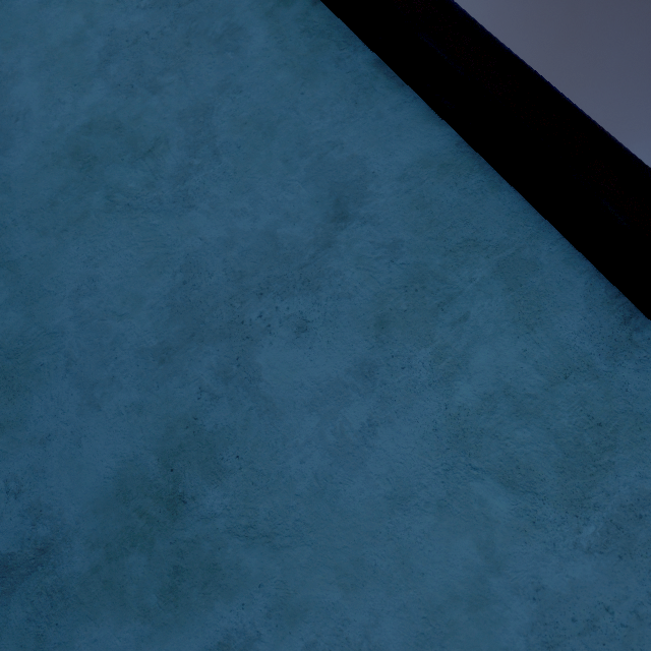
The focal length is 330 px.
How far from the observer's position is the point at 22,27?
4.76ft

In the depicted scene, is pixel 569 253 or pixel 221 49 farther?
pixel 221 49

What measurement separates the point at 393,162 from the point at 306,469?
1051 mm

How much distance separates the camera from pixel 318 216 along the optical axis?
1.12 m

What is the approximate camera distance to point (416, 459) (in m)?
0.95

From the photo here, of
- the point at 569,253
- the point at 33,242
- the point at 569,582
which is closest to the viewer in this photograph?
the point at 569,582

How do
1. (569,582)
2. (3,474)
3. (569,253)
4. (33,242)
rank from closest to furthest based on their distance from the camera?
(569,582)
(569,253)
(3,474)
(33,242)

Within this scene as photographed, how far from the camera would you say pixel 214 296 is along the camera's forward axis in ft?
3.64

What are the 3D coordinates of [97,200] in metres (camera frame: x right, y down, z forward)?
(-0.87, -0.47, 1.24)

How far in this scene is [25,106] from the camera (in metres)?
1.36

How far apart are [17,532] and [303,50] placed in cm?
195

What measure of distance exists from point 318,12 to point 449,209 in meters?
0.98

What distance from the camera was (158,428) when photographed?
1046 millimetres

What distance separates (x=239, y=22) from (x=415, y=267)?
1251mm

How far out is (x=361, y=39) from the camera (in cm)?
124

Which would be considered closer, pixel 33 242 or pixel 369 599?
pixel 369 599

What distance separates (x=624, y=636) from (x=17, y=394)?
192 centimetres

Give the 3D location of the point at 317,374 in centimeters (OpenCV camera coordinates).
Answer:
(-2, 15, 102)

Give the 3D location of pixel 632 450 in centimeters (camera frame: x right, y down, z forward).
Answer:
(84, 34, 89)

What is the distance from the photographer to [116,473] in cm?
103

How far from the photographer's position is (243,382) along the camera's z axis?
3.43ft

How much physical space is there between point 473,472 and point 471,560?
0.75ft

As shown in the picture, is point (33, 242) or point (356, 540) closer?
point (356, 540)
